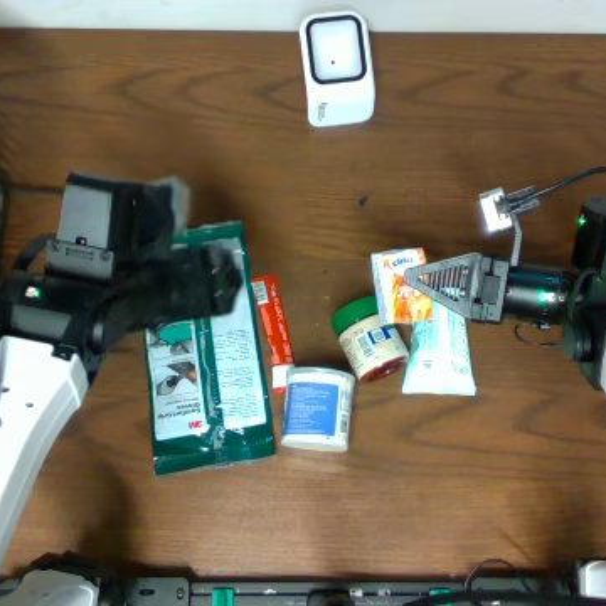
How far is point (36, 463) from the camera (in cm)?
48.5
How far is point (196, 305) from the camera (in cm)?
66.7
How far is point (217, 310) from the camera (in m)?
0.681
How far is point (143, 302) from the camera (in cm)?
62.5
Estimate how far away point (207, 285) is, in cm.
68.3
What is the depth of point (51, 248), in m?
0.563
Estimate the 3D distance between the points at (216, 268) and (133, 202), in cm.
12.3
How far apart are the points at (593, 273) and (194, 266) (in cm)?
35.0
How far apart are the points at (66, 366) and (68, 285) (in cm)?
6.5
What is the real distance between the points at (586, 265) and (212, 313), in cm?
33.9
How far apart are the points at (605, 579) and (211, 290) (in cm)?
41.6
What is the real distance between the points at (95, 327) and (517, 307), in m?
0.407
